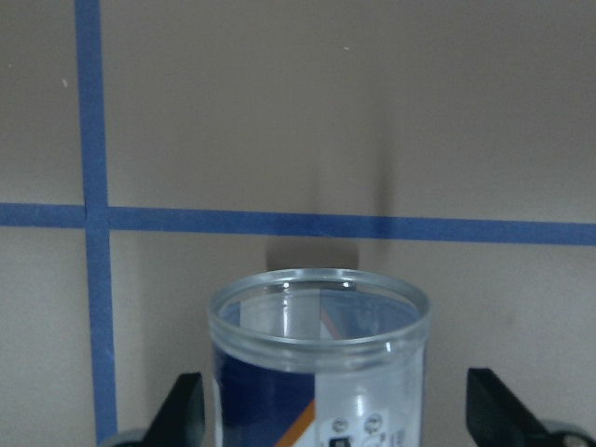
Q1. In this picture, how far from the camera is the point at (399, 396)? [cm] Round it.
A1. 13

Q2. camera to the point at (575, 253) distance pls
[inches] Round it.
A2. 8

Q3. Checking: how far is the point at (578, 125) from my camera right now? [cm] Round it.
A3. 18

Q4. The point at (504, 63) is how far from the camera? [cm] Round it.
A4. 18

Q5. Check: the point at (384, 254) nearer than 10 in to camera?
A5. yes

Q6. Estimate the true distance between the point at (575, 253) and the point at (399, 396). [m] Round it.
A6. 0.12

